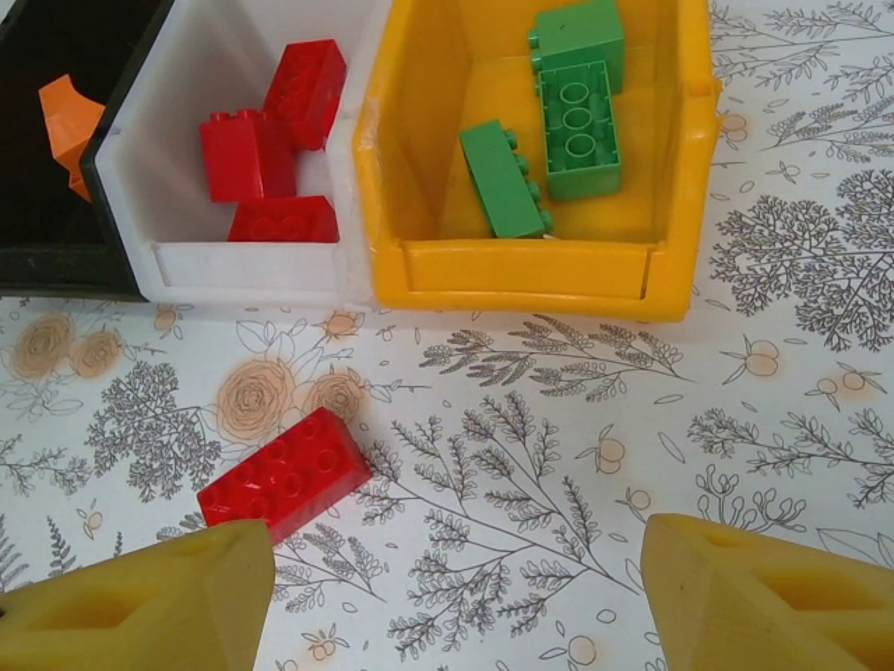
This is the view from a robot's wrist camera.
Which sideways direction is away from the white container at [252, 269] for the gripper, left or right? Right.
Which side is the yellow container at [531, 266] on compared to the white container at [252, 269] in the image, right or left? Right.
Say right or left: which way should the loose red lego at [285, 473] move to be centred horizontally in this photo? Right.
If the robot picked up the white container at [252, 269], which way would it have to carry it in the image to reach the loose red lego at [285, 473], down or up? Down.
